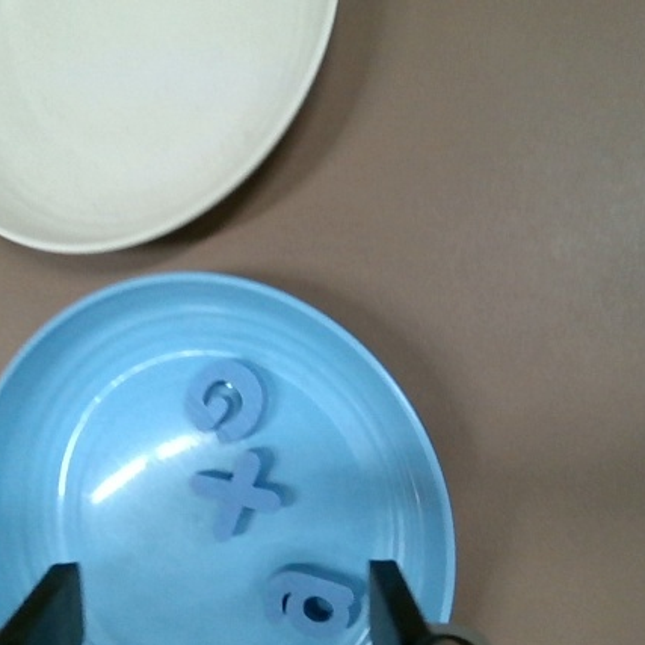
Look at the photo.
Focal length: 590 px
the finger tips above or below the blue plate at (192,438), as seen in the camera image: below
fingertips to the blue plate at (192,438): 9 centimeters
